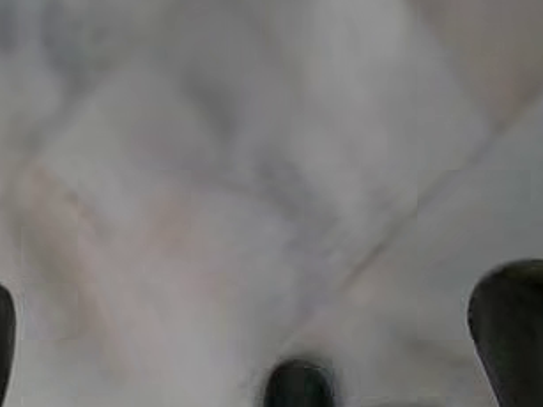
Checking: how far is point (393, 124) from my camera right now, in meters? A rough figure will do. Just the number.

0.63

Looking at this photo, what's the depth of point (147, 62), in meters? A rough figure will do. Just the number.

0.62

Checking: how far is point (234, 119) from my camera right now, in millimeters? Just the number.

624

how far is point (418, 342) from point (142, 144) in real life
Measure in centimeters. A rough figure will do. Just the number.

29

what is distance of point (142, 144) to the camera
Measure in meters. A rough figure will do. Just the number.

0.62

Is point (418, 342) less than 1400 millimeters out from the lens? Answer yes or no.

Yes.

